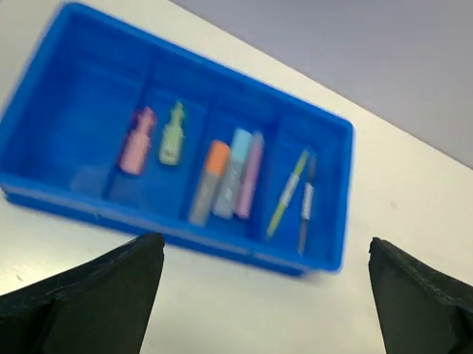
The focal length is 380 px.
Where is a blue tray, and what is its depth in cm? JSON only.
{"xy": [67, 112], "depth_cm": 40.9}
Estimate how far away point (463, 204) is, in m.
0.66
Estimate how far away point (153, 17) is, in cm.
49.5
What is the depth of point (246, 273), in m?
0.45
